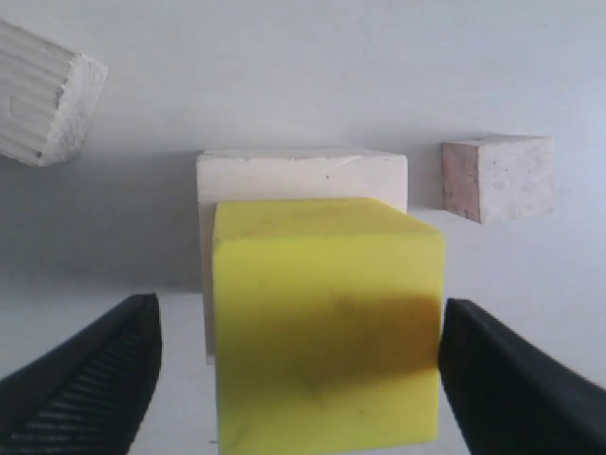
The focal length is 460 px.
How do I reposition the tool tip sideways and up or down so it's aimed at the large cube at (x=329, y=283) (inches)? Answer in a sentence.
To center the large cube at (x=329, y=283) on the tool axis, the gripper moves 0.2 in to the right and 0.5 in up.
